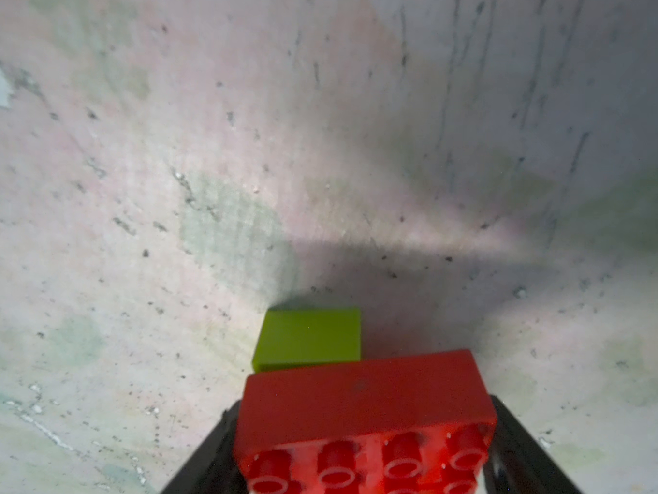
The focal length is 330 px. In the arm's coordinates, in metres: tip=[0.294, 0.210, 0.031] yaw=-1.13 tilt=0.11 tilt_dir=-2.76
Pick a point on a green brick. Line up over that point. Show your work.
Green brick: pixel (306, 336)
Going straight down, the gripper lands at: (360, 410)
Error right in the image: about -0.017 m
Error up in the image: about 0.013 m
Image right, in the arm's axes = (cos(yaw), sin(yaw)) = (cos(-1.13), sin(-1.13)) = (0.427, -0.904)
Image up, in the arm's axes = (-sin(yaw), cos(yaw)) = (0.904, 0.427)
Move = error right * image right + error up * image up = -0.017 * (0.427, -0.904) + 0.013 * (0.904, 0.427) = (0.004, 0.021) m
New position = tip + move = (0.294, 0.210) + (0.004, 0.021) = (0.298, 0.231) m
Length of the move = sqrt(0.004^2 + 0.021^2) = 0.021 m
Lined up to begin with (within 0.02 m)? 0.021 >= 0.02, so no
